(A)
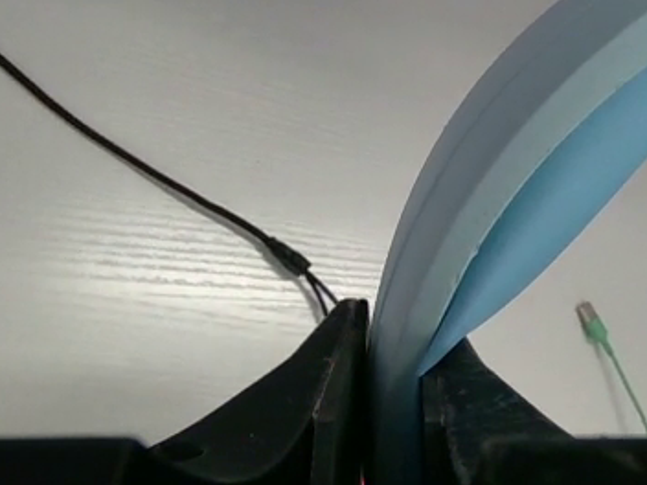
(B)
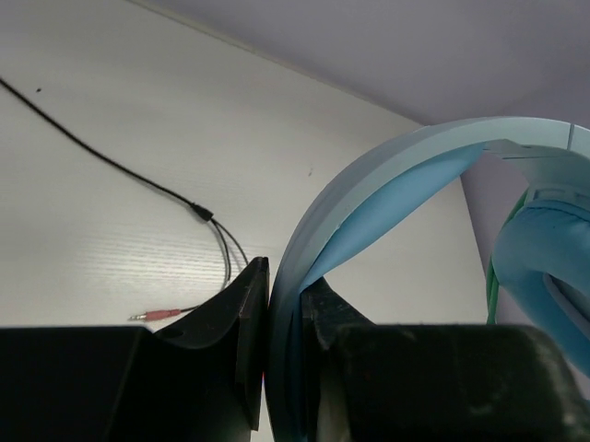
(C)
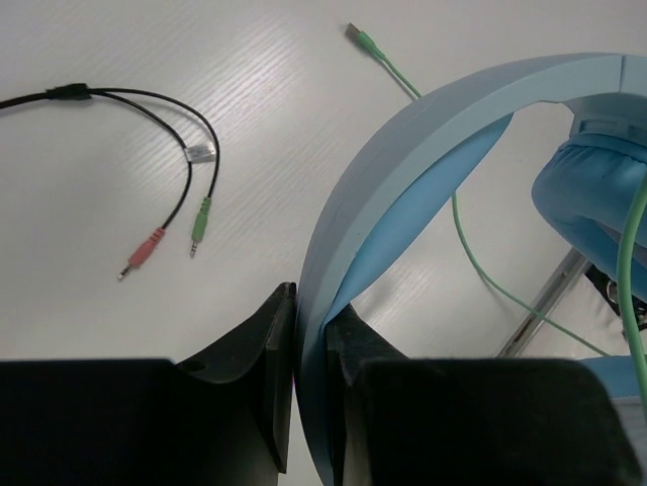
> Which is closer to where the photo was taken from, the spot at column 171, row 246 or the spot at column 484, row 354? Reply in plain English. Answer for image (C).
The spot at column 171, row 246 is the nearer one.
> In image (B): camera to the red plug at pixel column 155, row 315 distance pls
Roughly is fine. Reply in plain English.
About 360 mm from the camera.
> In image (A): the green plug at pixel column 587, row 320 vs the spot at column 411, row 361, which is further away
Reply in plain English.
Looks like the green plug at pixel column 587, row 320.
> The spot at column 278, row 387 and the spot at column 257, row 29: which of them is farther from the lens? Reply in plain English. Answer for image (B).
Looks like the spot at column 257, row 29.
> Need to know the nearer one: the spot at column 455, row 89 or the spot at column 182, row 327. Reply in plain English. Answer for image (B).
The spot at column 182, row 327 is the nearer one.
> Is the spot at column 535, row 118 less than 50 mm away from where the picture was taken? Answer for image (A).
no
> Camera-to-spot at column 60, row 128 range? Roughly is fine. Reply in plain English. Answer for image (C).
It's 286 mm away.
